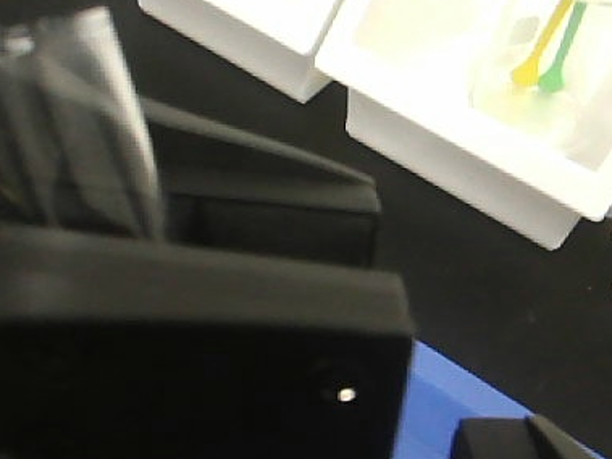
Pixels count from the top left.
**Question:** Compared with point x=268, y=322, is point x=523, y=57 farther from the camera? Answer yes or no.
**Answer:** yes

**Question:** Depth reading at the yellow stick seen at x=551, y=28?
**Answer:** 40.3 centimeters

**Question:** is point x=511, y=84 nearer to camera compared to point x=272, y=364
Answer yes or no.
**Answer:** no

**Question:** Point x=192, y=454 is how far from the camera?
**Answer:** 6.6 centimeters

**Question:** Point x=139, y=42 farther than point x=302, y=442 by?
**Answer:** 42.0 centimeters

